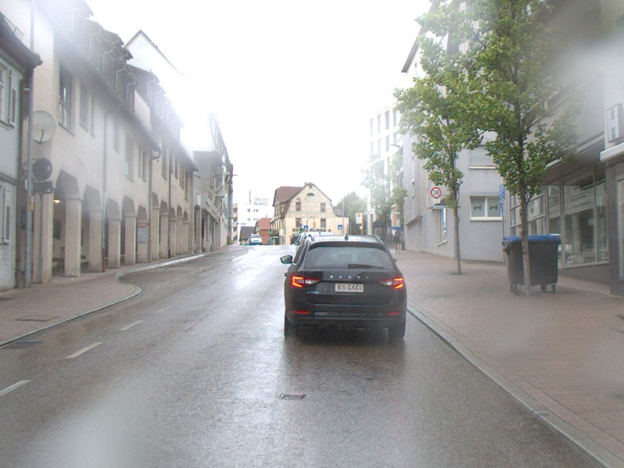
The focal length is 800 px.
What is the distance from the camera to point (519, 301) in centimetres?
1655

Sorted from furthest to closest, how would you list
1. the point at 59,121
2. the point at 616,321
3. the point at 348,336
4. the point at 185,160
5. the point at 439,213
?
1. the point at 185,160
2. the point at 439,213
3. the point at 59,121
4. the point at 616,321
5. the point at 348,336

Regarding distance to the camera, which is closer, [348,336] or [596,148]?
[348,336]

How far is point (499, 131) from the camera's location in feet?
59.8

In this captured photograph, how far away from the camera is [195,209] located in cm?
6129

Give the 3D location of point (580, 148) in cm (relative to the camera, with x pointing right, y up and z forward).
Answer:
(664, 202, 1950)

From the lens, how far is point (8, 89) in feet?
69.7

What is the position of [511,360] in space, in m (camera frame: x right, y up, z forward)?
(2.40, -1.45, 9.53)

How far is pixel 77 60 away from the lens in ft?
91.9

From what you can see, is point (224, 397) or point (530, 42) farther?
point (530, 42)

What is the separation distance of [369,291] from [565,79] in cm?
1268

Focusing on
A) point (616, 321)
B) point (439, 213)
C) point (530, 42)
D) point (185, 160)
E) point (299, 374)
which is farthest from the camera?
point (185, 160)

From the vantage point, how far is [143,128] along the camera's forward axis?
37.5m

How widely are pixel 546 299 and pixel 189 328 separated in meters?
7.76

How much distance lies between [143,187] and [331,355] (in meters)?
32.0

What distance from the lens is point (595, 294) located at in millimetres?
17213

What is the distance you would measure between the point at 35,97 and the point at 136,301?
350 inches

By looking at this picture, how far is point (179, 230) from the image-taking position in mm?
56948

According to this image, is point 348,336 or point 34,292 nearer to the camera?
point 348,336

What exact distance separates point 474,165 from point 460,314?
99.1 feet

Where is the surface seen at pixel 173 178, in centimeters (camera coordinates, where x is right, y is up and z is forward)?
(-886, 342, 5218)

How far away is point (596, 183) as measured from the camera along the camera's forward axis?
2206 cm

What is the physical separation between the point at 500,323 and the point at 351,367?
13.3ft
